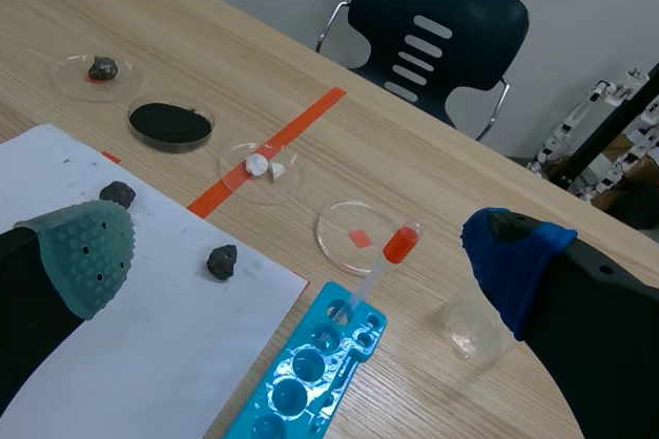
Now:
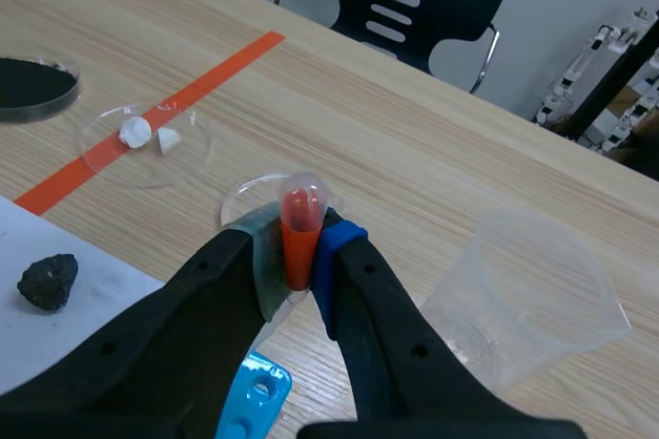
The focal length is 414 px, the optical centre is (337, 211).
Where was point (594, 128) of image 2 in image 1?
[590, 170]
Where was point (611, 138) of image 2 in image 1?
[604, 181]
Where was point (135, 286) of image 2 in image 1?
[268, 269]
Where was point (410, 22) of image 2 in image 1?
[432, 69]
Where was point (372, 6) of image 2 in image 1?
[399, 53]
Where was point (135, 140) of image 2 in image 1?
[257, 170]
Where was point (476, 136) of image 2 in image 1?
[489, 180]
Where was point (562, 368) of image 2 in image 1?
hidden
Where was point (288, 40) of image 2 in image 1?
[348, 95]
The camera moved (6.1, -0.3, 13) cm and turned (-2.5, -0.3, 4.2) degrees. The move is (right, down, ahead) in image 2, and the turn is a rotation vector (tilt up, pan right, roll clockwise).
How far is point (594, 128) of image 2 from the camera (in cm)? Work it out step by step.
In image 1: (590, 170)
Lens distortion: small
Without the rotation = (590, 170) rotated by (2.5, 0.3, -4.2) degrees = (590, 133)
Parallax in y = 133 - 128 = 5 px, too small to triangulate
Depth by eye ~ 161.6 cm
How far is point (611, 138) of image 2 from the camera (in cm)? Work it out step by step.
In image 1: (604, 181)
Lens distortion: small
Without the rotation = (604, 181) rotated by (2.5, 0.3, -4.2) degrees = (605, 143)
Parallax in x = 605 - 611 = -6 px, too small to triangulate
Depth by eye ~ 157.6 cm
